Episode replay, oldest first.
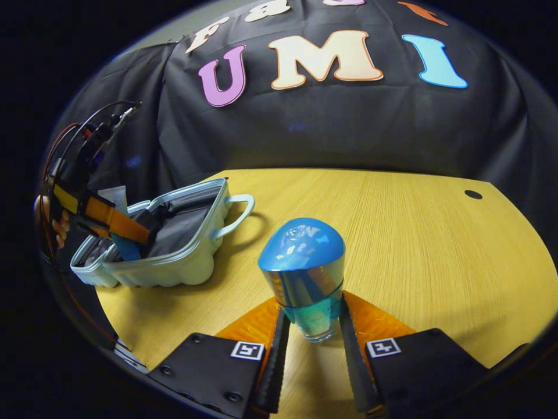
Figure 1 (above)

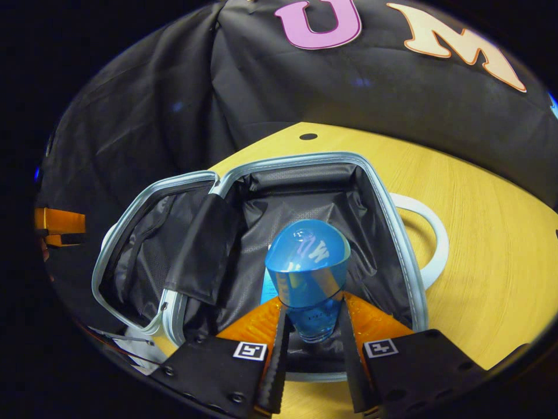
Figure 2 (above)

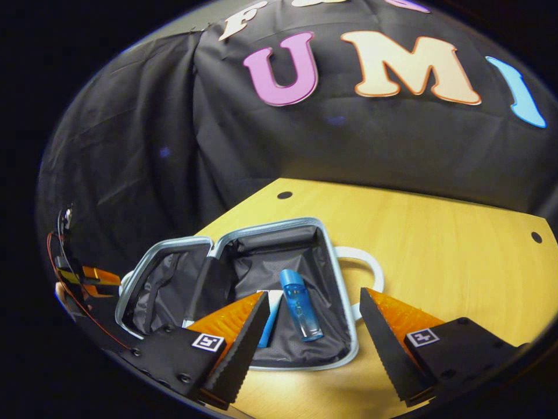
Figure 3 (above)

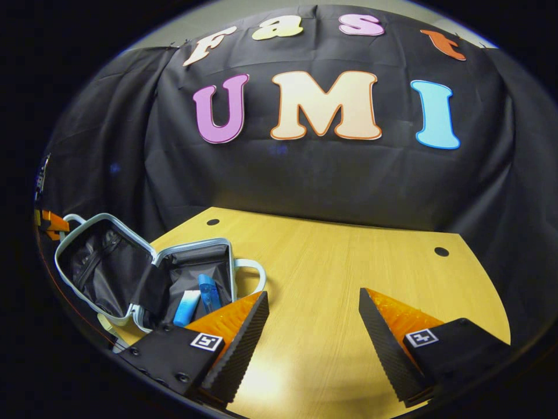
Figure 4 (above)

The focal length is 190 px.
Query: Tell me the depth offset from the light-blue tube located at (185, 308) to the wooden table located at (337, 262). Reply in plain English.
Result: 14.7cm behind.
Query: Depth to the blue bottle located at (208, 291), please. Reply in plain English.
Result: Roughly 35.5cm from the viewpoint.
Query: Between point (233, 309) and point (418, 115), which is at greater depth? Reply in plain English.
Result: Point (418, 115) is deeper.
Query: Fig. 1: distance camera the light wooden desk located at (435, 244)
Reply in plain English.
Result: 19.2cm or so.
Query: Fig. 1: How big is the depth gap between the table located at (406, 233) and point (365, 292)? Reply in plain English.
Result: The table located at (406, 233) is 6.6cm farther back.
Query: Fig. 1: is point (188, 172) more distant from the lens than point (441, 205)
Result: Yes.
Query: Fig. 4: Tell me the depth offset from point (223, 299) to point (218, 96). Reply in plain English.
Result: 23.8cm.
